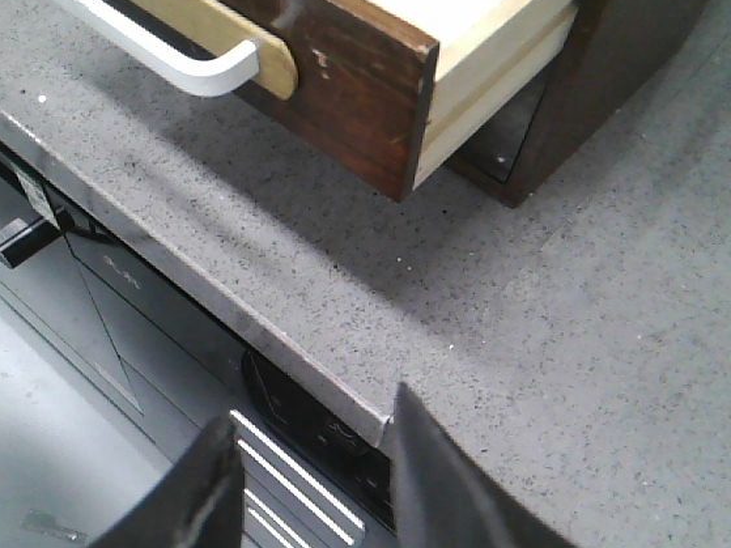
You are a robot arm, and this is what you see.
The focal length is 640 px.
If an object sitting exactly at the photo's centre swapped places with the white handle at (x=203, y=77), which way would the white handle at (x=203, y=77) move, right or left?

Right.

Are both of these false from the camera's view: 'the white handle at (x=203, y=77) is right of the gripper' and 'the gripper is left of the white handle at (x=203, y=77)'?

Yes.

